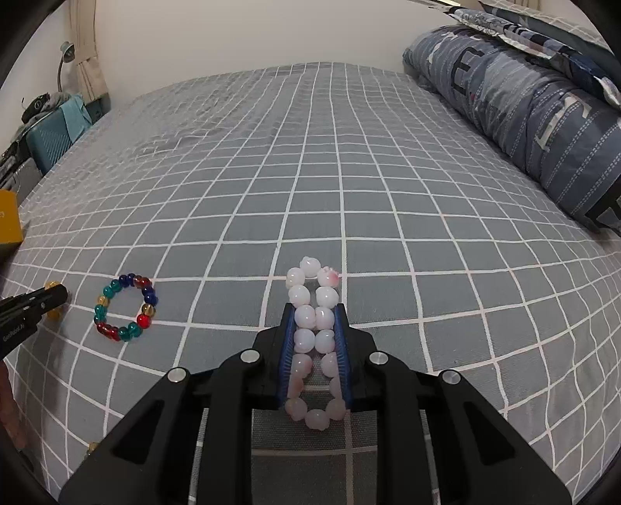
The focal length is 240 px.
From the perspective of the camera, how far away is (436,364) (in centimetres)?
11.6

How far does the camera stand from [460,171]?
0.29 metres

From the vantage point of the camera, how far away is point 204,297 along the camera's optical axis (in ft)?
0.49

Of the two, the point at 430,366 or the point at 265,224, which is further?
the point at 265,224

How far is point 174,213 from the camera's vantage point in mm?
218

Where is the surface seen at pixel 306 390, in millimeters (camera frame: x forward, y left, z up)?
(111, 6, -72)

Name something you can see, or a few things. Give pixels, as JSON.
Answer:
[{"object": "pale pink bead bracelet", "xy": [314, 341]}]

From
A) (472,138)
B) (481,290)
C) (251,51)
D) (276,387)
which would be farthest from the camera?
(251,51)

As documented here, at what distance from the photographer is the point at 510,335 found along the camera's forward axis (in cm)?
11.9

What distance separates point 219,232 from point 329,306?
0.13m

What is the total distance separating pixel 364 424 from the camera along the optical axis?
97mm

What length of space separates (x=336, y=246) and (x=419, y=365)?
104 mm

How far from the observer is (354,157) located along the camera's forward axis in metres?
0.31

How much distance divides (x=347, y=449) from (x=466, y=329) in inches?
4.08

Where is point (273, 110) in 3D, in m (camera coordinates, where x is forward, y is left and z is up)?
(0.471, 0.099, 0.324)

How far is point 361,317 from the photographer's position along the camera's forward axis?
0.456 feet

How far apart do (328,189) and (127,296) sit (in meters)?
0.22

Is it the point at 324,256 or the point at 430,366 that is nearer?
the point at 430,366
